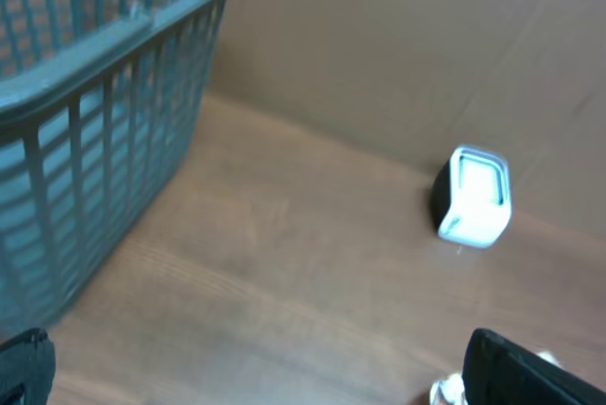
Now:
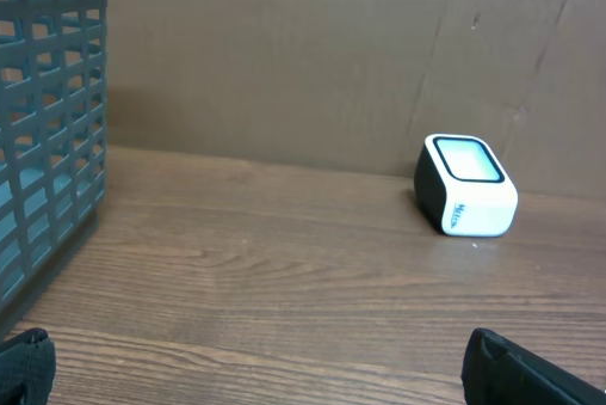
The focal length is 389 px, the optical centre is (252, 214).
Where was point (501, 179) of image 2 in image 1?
[501, 202]
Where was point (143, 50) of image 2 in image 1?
[235, 11]
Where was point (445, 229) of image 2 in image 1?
[440, 234]
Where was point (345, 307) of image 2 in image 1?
[343, 277]
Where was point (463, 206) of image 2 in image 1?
[459, 219]
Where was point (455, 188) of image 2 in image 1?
[459, 202]
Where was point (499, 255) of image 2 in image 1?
[475, 263]
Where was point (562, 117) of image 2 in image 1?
[584, 160]
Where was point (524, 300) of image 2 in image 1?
[475, 304]
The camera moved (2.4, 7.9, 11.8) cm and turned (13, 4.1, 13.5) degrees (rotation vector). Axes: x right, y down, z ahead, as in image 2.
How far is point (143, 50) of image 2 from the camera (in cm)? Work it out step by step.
Match in image 1: (235, 11)
Lens distortion: small
With the camera's turn undone = (235, 11) rotated by (-13, -4.1, -13.5) degrees = (176, 123)
Shift in y = 123 − 50 = 73 px
Pixels from centre = 123 − 214 = -91 px
Depth = (focal length × move down − pixels from centre × move ahead) / shift = (389 × 7.9 − (-91) × 11.8) / 73 = (3073.1 − (-1073.8)) / 73 = 4146.9 / 73 = 56.8 cm
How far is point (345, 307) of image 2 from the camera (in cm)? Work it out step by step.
Match in image 1: (343, 277)
Lens distortion: small
With the camera's turn undone = (343, 277) rotated by (-13, -4.1, -13.5) degrees = (342, 349)
Shift in y = 349 − 307 = 42 px
Pixels from centre = 349 − 214 = 135 px
Depth = (focal length × move down − pixels from centre × move ahead) / shift = (389 × 7.9 − 135 × 11.8) / 42 = (3073.1 − 1593) / 42 = 1480.1 / 42 = 35.2 cm
